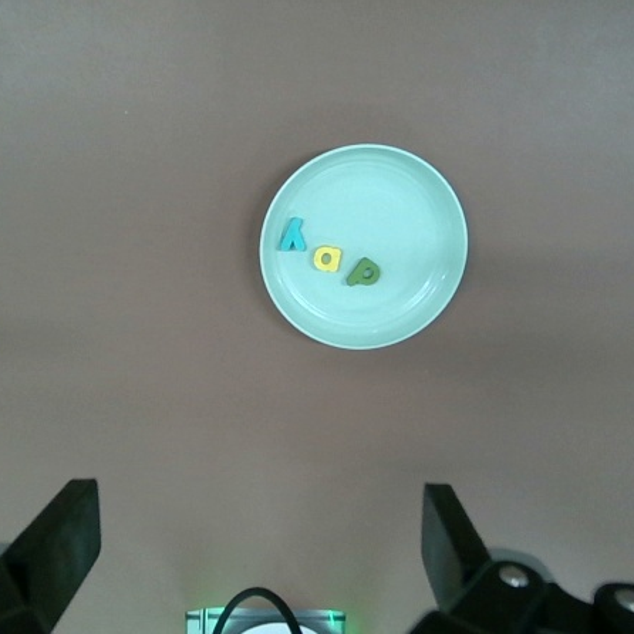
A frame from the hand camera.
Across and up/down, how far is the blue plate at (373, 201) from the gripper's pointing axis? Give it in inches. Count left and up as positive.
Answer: [-3.3, 4.2]
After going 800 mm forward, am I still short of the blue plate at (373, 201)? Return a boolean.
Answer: false
